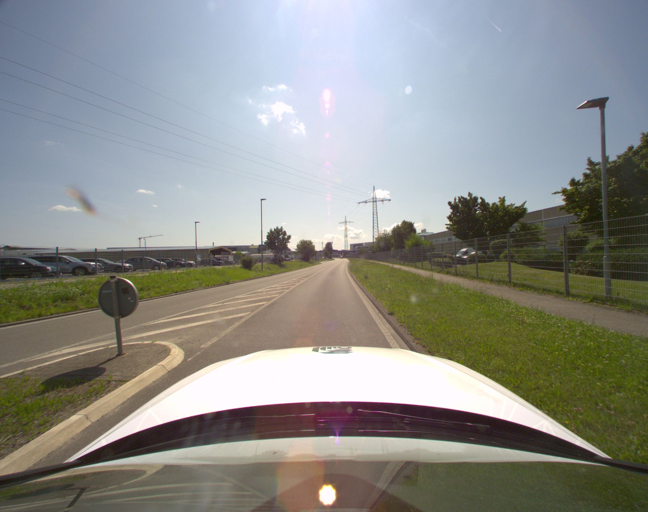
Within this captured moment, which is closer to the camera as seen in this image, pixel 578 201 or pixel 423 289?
pixel 423 289

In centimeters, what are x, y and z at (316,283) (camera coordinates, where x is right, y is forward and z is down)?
(-70, 1439, 170)

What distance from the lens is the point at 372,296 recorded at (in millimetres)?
8489

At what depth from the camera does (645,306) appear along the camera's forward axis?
17.2 ft

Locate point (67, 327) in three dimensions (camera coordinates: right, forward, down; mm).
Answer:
(-6228, 5784, 1719)

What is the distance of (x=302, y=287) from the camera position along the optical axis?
12617 mm

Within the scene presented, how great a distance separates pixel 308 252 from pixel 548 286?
2365 inches

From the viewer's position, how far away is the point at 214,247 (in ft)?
205

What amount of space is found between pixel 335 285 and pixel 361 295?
3.60 metres

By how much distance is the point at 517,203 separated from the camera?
89.5 ft

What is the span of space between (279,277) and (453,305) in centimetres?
1613

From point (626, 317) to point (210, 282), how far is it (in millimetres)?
15825

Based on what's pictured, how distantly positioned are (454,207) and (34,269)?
37.2m

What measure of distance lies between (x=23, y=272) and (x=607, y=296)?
27972 mm

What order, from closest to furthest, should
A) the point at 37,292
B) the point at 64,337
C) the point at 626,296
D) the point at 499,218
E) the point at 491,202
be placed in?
the point at 64,337 < the point at 626,296 < the point at 37,292 < the point at 499,218 < the point at 491,202

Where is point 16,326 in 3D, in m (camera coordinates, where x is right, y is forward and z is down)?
(-7.69, 5.97, 1.75)

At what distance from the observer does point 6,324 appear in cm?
587

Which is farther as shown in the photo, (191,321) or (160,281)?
(160,281)

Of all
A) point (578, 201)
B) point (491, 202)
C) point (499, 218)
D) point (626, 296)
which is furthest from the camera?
point (491, 202)

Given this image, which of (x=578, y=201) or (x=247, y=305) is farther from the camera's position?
(x=578, y=201)

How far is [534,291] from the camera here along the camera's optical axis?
8235 millimetres

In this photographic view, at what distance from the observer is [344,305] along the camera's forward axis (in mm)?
7596

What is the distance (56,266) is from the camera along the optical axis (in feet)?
53.7
